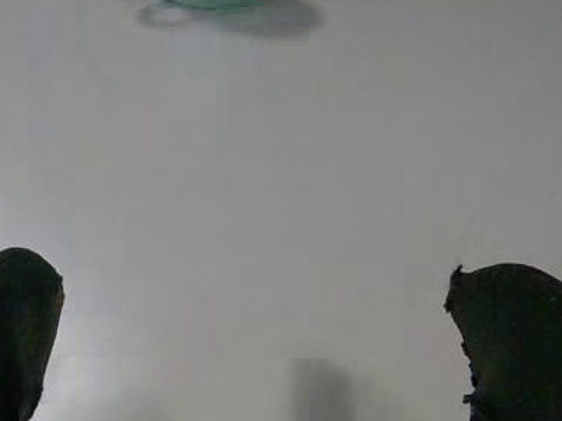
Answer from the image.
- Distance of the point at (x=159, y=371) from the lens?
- 159 mm
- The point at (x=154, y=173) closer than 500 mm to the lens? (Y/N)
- Y
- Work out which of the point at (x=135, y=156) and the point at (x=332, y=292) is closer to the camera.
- the point at (x=332, y=292)
